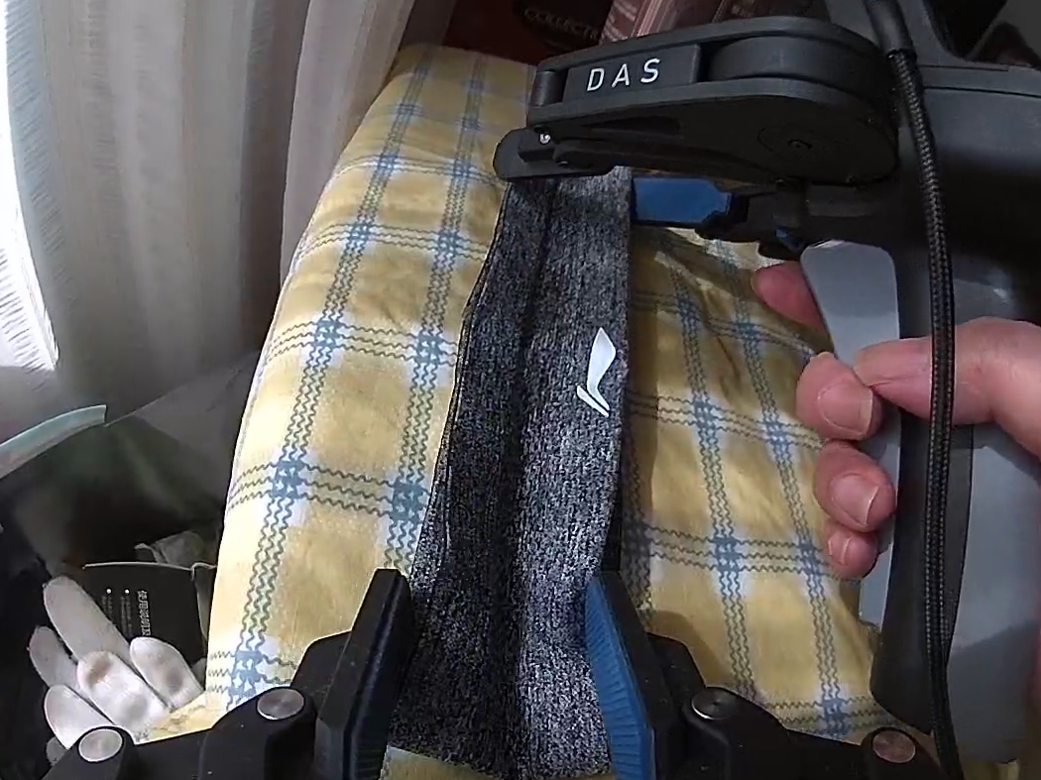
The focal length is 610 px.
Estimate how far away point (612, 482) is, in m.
0.15
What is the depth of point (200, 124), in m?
0.25
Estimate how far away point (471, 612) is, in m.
0.12
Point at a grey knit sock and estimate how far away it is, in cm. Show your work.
Location: (531, 449)
Edge pixels: (435, 472), (621, 481)
Apparent span = √((621 − 435)² + (481 − 472)²) = 186 px
Physical span ≈ 4.6 cm
Distance = focal length × physical span ÷ apparent span = 610 × 4.6 ÷ 186 = 15.1 cm
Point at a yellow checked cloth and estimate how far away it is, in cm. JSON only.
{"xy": [730, 489], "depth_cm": 17.0}
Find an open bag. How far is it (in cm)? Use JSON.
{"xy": [6, 588], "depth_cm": 29.8}
